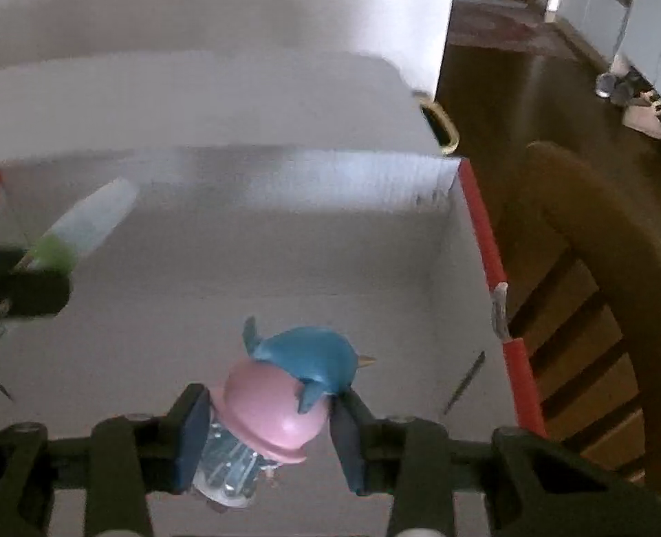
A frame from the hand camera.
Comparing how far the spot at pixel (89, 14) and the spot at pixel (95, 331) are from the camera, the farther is the spot at pixel (89, 14).
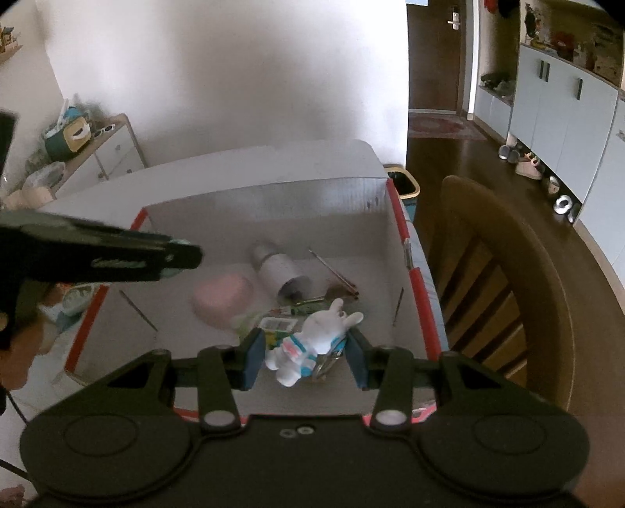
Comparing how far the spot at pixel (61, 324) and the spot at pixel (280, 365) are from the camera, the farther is the spot at pixel (61, 324).
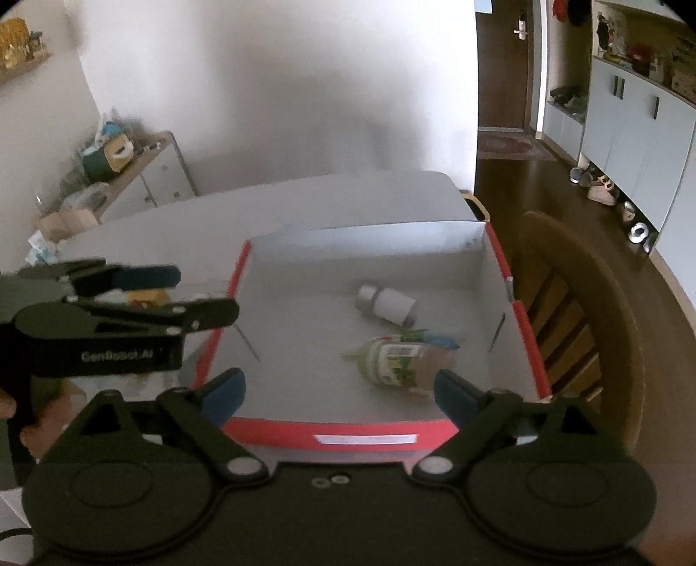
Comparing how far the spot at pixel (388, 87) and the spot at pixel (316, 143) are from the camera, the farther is the spot at pixel (316, 143).
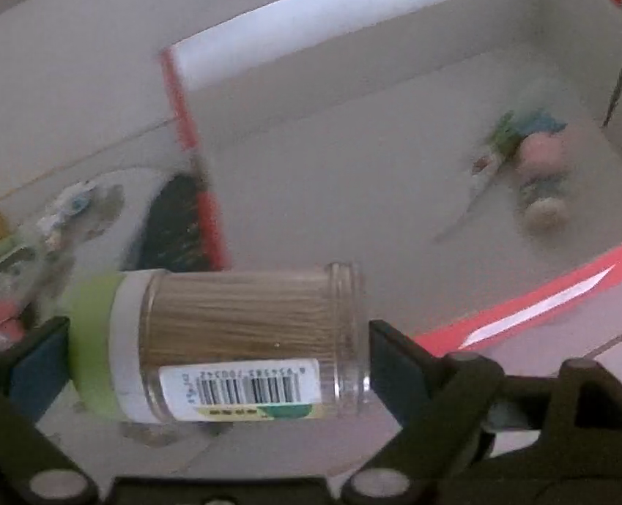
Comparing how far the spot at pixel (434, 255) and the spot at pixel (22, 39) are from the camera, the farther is the spot at pixel (22, 39).
